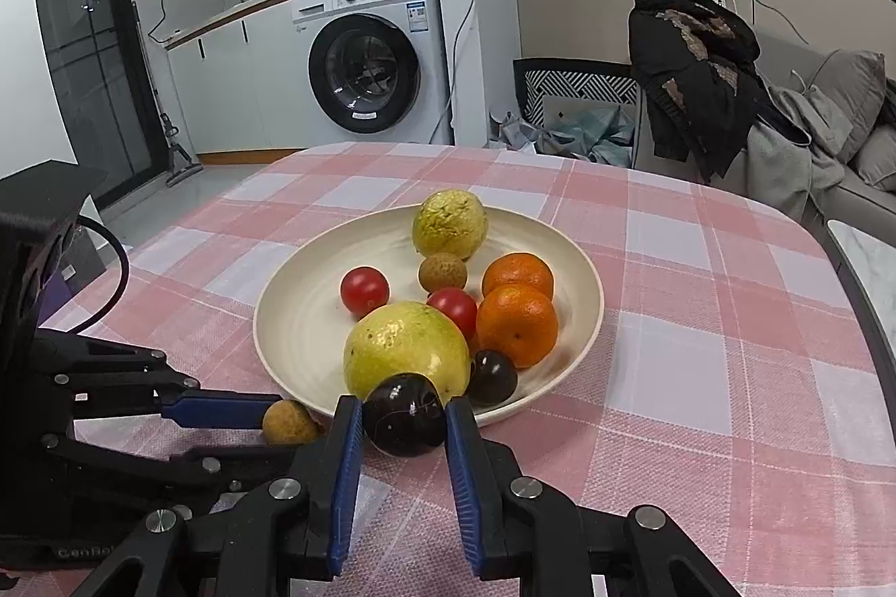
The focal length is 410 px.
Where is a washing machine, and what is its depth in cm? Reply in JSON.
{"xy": [375, 73], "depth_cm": 153.7}
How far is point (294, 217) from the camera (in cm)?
39.6
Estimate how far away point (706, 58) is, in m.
0.669
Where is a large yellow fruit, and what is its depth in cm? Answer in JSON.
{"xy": [406, 350], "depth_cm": 16.1}
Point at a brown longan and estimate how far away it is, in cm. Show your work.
Position in the image: (288, 421)
Edge pixels: (262, 423), (318, 420)
Apparent span = √((318 − 262)² + (423 − 420)²) = 56 px
Real span ≈ 2.6 cm
Distance from the camera = focal length × real span / apparent span = 410 × 2.6 / 56 = 19.0 cm
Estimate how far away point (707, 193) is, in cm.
34.7
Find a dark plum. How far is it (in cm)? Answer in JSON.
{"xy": [492, 376], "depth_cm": 18.1}
